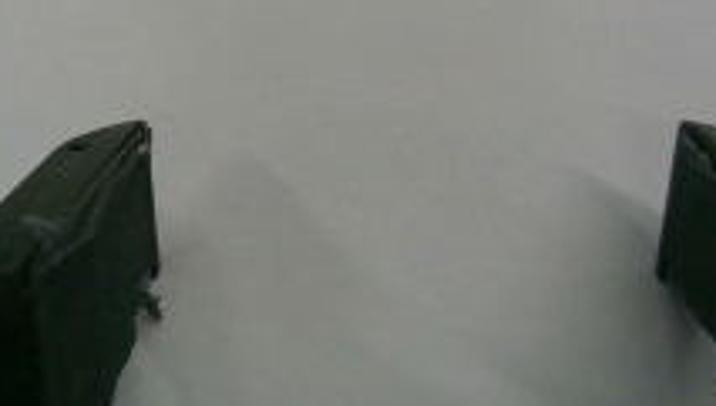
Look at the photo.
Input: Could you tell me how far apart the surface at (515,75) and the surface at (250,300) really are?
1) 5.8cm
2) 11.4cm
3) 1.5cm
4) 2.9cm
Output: 1
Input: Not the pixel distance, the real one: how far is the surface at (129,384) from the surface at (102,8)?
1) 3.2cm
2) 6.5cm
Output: 2
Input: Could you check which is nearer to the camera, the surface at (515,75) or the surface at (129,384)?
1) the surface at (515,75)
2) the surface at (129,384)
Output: 2
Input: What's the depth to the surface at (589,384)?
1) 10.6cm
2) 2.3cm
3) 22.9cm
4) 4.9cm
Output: 1
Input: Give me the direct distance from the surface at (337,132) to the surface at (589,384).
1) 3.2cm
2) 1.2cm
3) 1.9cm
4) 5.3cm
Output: 4
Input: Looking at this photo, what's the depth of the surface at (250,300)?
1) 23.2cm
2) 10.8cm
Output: 2
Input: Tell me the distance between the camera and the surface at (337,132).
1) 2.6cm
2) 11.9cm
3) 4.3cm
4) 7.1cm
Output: 2
